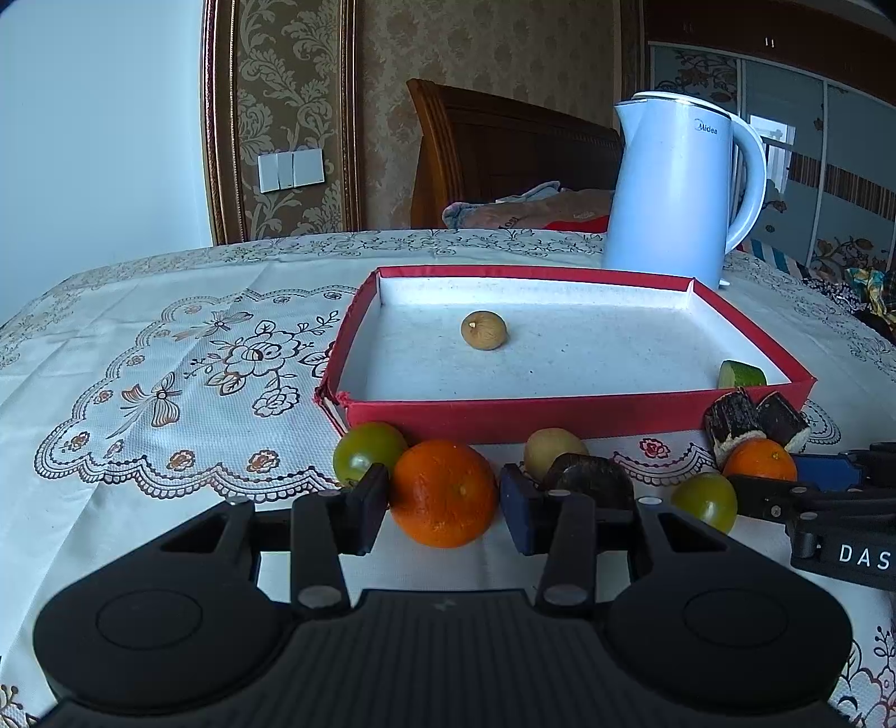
Input: The small brown round fruit is how far from the camera? Roughly is fine.
Output: Around 11 inches.
Input: If you measured straight from the small brown round fruit at (x=485, y=331) to the white kettle at (x=678, y=185) with a ruler, what would you get? Roughly is fine.
Output: Best guess: 11 inches.
Input: Which would the camera see as farther away: the red tray or the white kettle?
Output: My answer is the white kettle.
